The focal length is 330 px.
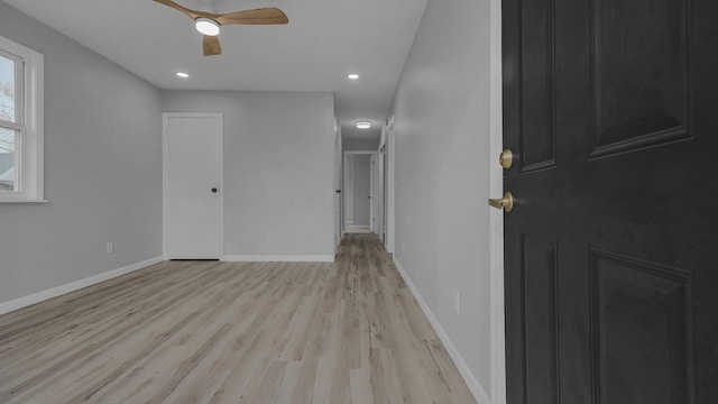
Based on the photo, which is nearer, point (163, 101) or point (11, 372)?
point (11, 372)

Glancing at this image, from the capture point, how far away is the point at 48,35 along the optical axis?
9.92 ft

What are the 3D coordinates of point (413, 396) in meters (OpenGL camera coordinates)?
(0.24, -0.87, -1.50)

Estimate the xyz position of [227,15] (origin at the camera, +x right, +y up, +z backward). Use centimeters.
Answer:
(-98, 139, -249)

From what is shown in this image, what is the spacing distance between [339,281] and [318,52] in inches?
97.5

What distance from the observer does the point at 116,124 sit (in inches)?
153

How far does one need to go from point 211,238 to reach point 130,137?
1657mm

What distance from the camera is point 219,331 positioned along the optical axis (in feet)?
7.30

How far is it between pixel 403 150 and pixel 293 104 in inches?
76.8

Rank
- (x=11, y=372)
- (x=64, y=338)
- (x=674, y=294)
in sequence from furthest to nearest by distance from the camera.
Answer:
(x=64, y=338)
(x=11, y=372)
(x=674, y=294)

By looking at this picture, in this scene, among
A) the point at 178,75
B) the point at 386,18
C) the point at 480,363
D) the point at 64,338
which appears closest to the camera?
the point at 480,363

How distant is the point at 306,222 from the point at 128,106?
2667mm

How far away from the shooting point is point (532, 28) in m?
0.83

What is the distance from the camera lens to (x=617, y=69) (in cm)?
55

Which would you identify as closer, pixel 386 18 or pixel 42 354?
pixel 42 354

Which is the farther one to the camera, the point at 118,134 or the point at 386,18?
the point at 118,134

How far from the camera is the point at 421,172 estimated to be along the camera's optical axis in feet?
9.20

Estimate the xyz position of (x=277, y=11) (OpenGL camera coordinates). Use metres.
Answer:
(-0.59, 1.37, -2.41)

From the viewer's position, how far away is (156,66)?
13.0ft

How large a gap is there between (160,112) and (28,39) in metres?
1.94

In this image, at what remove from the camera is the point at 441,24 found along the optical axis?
217 centimetres

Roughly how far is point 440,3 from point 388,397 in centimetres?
234

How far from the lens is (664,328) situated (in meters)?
0.47
